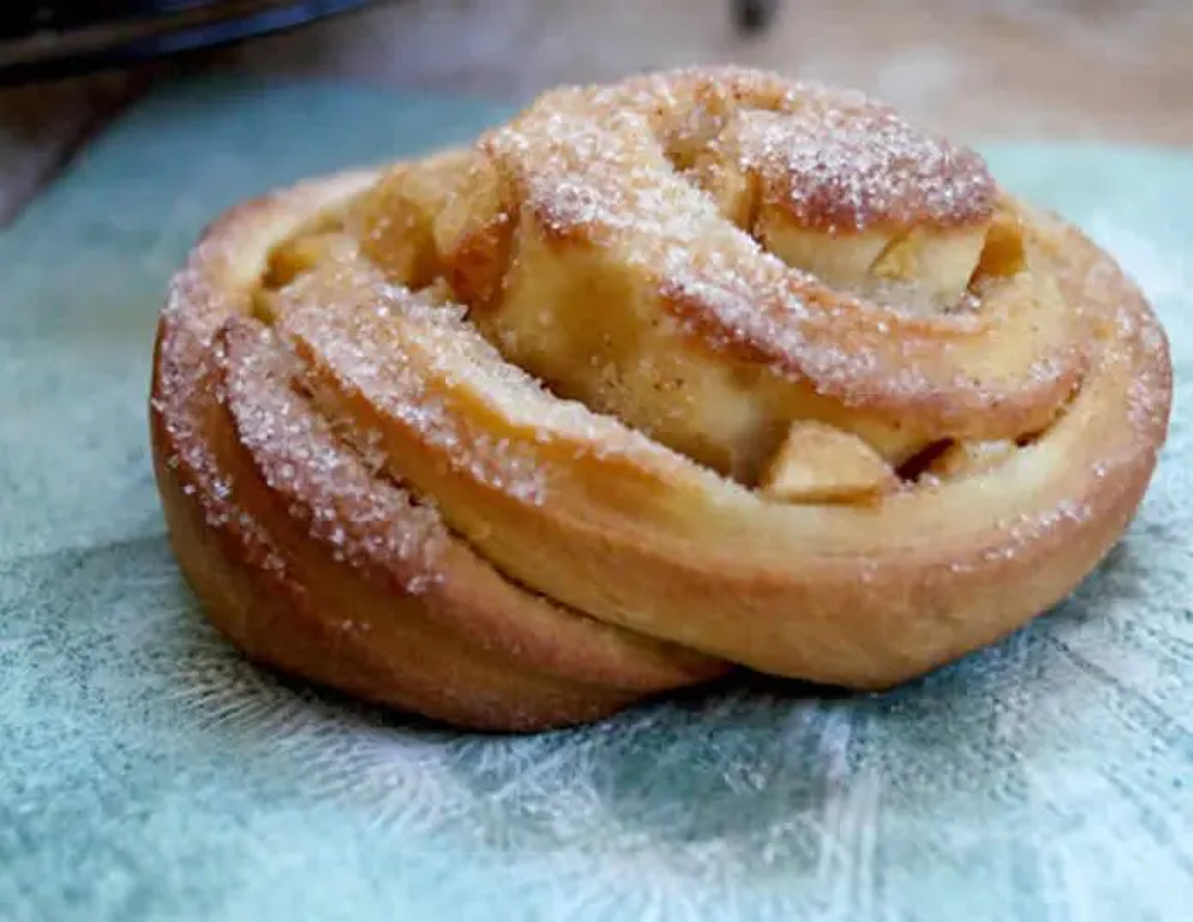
How far does the camera sit from the pastry at <645, 405>? In m, please. -> 0.240
What's the overall length of the pastry at <645, 405>? In m, please. -> 0.105
